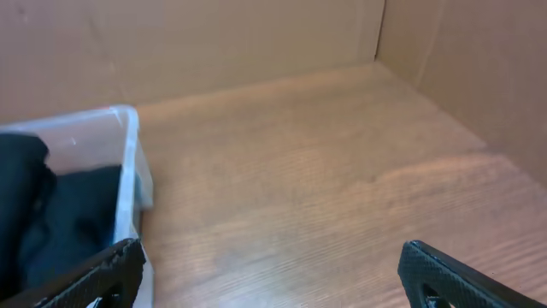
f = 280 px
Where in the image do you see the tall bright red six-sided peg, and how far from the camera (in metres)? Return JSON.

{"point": null, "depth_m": null}

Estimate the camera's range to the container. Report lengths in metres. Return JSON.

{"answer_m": 0.324}

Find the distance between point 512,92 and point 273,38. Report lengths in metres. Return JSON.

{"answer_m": 0.471}

